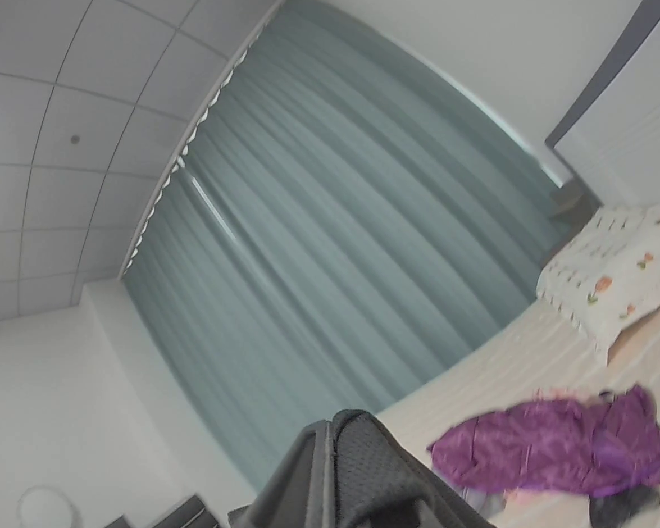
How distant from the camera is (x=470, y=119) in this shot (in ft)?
4.505

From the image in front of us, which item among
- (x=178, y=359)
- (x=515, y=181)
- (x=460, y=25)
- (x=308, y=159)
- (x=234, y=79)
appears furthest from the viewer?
(x=178, y=359)

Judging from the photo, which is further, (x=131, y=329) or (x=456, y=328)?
(x=131, y=329)

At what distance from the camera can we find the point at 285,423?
2065 mm

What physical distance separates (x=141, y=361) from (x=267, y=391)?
144.0 cm

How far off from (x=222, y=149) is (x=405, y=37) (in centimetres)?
150.0

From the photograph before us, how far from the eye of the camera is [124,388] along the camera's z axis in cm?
228.6

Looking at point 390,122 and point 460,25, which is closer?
point 460,25

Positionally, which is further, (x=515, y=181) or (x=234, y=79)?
(x=234, y=79)

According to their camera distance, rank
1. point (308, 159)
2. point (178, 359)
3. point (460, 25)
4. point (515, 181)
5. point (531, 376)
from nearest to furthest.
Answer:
point (531, 376) → point (460, 25) → point (515, 181) → point (308, 159) → point (178, 359)

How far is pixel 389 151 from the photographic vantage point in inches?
62.15

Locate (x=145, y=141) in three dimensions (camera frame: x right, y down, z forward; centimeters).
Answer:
(-147.3, -98.7, 199.5)

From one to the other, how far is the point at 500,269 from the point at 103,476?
3.385 meters

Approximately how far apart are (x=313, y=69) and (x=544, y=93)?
1443 mm

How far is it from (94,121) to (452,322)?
264.0cm

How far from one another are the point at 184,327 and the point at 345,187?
1913mm

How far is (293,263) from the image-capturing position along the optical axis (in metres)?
1.904

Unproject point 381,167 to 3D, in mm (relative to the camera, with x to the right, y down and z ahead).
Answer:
(294, -548, 1605)

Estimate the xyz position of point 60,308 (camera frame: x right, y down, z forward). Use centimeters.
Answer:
(-297.5, 46.3, 246.3)

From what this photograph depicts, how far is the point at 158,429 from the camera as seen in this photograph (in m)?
2.162

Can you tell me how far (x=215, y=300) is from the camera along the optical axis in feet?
7.384

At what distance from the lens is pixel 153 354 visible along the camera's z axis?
2.621 metres

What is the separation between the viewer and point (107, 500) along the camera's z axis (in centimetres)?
161.1
